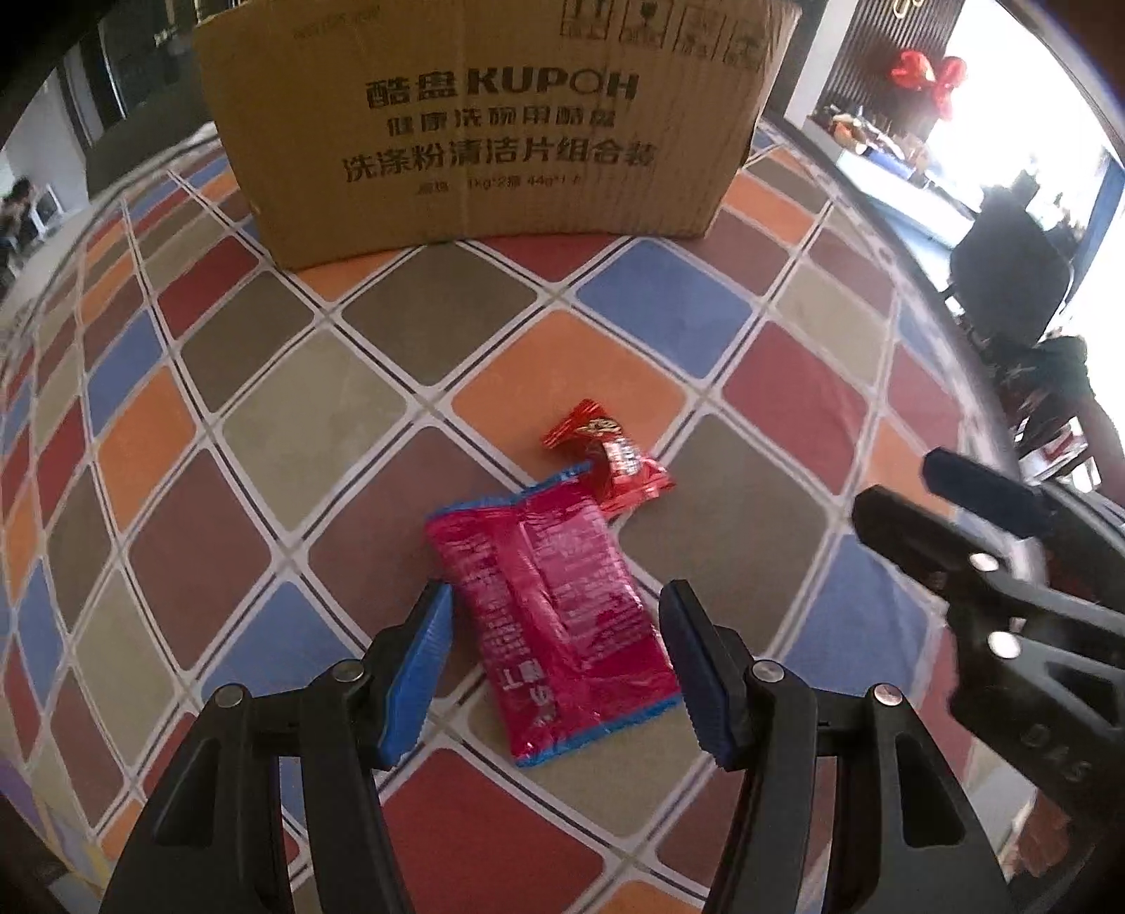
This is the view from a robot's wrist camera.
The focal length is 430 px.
Direction in the image for moving the brown corrugated cardboard box at x=486, y=127 to the pink packet? Choose up or down.
1: down
2: up
=> 1
If the fingers spread to 0.8 in, is the pink packet narrow enough for them?
1: No
2: Yes
=> 1
